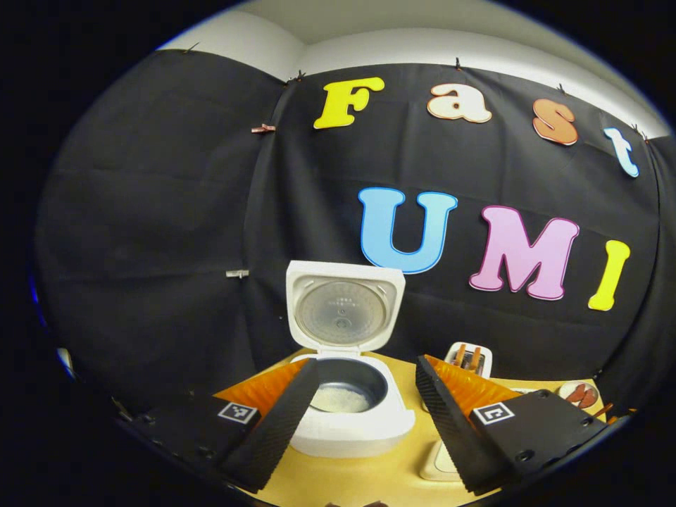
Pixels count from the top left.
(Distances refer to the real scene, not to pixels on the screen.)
Measured point to point, the point at (x=350, y=405) and the point at (x=286, y=153) are 102 cm apart.
The point at (x=286, y=153) has a depth from the camera of 86 cm.
The point at (x=405, y=113) lies at roughly 66 cm from the camera.
The camera's distance to the point at (x=350, y=405) comes out to 41 cm.
The camera sees the point at (x=493, y=181) at a depth of 55 cm.
The point at (x=493, y=181) lies at a distance from the point at (x=405, y=113) of about 43 cm.
